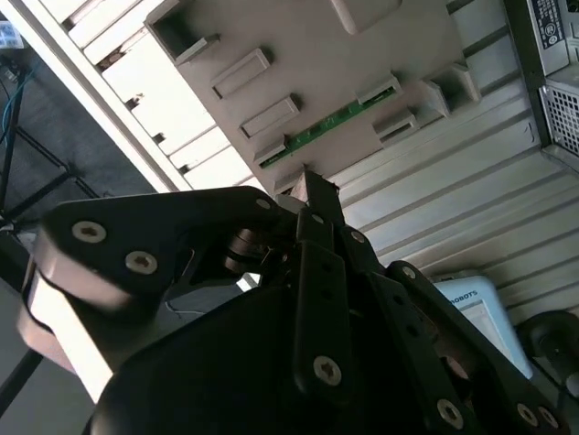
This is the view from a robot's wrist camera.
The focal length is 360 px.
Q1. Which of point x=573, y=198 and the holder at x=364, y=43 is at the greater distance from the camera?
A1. Point x=573, y=198.

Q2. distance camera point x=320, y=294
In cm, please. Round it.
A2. 9 cm.

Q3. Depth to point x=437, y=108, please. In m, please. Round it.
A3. 0.31 m.

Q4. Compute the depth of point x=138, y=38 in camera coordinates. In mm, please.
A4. 318 mm.

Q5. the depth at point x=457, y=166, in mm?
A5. 361 mm.

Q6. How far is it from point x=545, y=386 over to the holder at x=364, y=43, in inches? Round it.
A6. 20 in.

